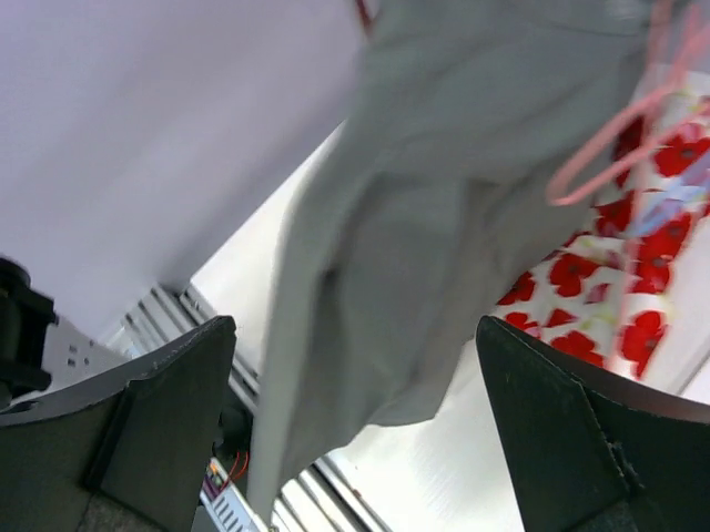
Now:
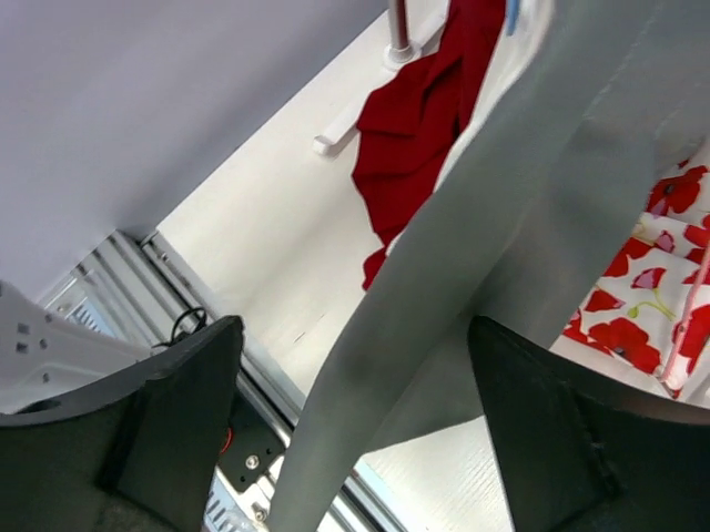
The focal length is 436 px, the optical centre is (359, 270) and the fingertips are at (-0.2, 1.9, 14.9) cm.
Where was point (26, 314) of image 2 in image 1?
[75, 339]
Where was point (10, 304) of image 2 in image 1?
[64, 331]
